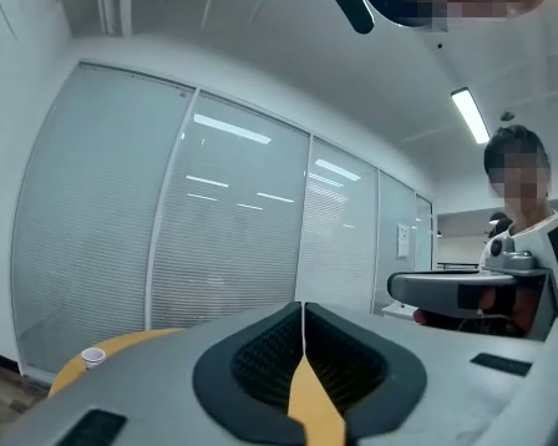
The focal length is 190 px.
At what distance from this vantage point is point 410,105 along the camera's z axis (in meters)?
1.988

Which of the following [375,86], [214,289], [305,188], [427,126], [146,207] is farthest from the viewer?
[427,126]

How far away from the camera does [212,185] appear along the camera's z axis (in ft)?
4.229

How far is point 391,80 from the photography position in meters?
1.731

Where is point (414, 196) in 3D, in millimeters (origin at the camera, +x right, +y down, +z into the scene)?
(2136, -408, 2512)

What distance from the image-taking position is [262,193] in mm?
1447

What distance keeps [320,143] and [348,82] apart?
1.124 meters

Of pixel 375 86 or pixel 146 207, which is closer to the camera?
pixel 146 207

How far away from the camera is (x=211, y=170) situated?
4.216ft

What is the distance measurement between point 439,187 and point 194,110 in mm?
4185

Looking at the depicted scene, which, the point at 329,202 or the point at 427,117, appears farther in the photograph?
the point at 427,117

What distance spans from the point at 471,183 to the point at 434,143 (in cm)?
109.0

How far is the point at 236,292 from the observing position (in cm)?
133.2

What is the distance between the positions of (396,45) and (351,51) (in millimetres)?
529

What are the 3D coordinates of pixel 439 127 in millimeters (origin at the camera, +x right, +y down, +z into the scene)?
(2339, -1402, 1985)

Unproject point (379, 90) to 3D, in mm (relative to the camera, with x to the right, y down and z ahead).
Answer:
(1333, -1819, 1986)

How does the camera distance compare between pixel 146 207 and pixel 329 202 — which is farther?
pixel 329 202

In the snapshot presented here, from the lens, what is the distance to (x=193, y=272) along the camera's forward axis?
3.992ft

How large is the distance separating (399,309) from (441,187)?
299.4 centimetres

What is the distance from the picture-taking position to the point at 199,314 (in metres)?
1.213

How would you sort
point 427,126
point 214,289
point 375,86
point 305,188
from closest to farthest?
point 214,289 < point 305,188 < point 375,86 < point 427,126

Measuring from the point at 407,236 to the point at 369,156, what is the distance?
4.316 feet

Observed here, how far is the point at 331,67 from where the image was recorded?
1.804 metres
